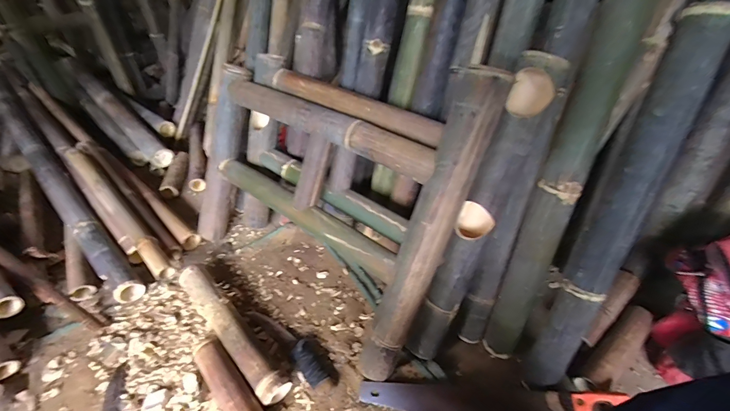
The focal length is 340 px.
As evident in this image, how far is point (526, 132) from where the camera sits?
535 mm

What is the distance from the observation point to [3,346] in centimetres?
73.9

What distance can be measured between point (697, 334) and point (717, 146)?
456 millimetres

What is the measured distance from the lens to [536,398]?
64.8 centimetres

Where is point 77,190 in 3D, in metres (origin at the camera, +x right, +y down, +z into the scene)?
(-0.895, -0.046, 1.050)

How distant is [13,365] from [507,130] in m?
1.083

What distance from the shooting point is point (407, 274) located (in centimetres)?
60.4

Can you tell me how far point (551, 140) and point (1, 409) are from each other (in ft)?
3.808

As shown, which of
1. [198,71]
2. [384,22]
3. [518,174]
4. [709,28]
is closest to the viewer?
[709,28]

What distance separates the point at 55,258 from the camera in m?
0.913

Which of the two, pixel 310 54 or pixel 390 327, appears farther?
pixel 310 54

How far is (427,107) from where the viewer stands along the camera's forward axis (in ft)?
2.503

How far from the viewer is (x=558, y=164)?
57.9 cm

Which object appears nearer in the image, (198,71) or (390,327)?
(390,327)

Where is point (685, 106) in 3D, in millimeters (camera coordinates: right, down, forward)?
(438, -135, 461)

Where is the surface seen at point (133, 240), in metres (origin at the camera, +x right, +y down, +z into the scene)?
(-0.632, 0.096, 0.919)

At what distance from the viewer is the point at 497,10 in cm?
61.1

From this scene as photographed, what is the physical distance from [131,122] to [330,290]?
1058 millimetres

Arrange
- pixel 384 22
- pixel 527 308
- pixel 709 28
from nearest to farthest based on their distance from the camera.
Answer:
1. pixel 709 28
2. pixel 527 308
3. pixel 384 22

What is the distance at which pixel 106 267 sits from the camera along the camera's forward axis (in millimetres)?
870

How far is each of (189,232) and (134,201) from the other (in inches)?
7.97

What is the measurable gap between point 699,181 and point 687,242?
0.146 meters
